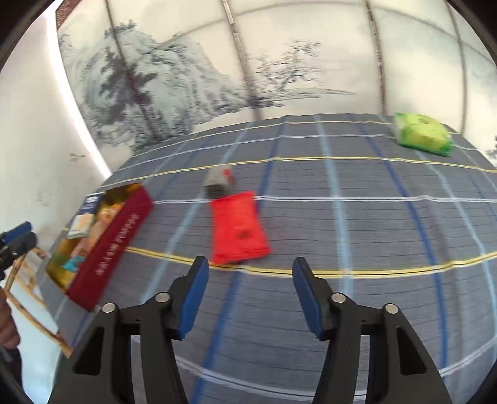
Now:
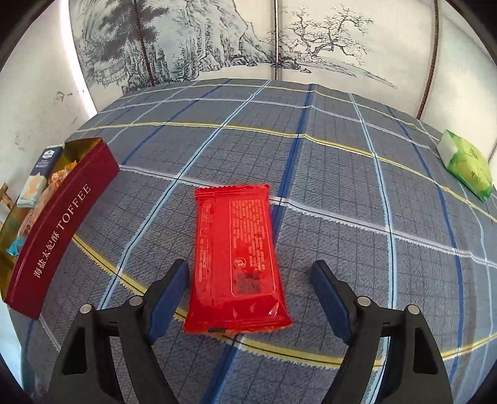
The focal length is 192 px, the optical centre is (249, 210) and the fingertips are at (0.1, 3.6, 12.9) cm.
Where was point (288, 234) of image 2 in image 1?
[267, 212]
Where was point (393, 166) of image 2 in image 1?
[344, 160]
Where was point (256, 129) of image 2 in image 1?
[243, 162]
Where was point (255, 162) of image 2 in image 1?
[244, 182]
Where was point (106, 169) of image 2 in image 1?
[145, 203]
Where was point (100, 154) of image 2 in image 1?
[141, 193]
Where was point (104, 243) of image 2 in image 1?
[154, 243]
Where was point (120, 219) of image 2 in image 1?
[164, 229]
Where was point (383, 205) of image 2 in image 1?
[334, 185]
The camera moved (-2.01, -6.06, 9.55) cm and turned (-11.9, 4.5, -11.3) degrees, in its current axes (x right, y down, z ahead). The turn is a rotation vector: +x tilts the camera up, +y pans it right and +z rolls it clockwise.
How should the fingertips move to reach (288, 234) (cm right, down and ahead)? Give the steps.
Match in image 1: (267, 212)
Lens distortion: small
With the camera's turn undone = (267, 212) rotated by (11.9, -4.5, 11.3) degrees = (255, 174)
Disparity in y = 174 − 234 = -60 px
Pixels from centre = 174 − 210 = -36 px
Depth = (focal length × move down − pixels from centre × move ahead) ÷ disparity = (192 × (-6.06) − (-36) × 9.55) ÷ (-60) = (-1163.52 − (-343.8)) ÷ (-60) = -819.72 ÷ (-60) = 13.7 cm
Right of the camera = (x − centre x) × depth ÷ focal length = (288 − 249) × 13.7 ÷ 192 = 2.8 cm
Down from the camera = (y − centre y) × depth ÷ focal length = (234 − 210) × 13.7 ÷ 192 = 1.7 cm
Offset = (right, down, depth) − fingertips = (2.8, 1.7, 13.7) − (0.1, 3.6, 12.9) = (2.7, -1.9, 0.8) cm
Would the fingertips close on that exact spot? maybe
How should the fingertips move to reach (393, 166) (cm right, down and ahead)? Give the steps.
Match in image 1: (344, 160)
Lens distortion: too large to triangulate
Estimated depth ≈ 18.6 cm
Right of the camera ≈ 18.1 cm
Down from the camera ≈ -5.6 cm
Offset = (right, down, depth) − fingertips = (18.1, -5.6, 18.6) − (0.1, 3.6, 12.9) = (18.0, -9.2, 5.7) cm
Would the fingertips close on that exact spot? no
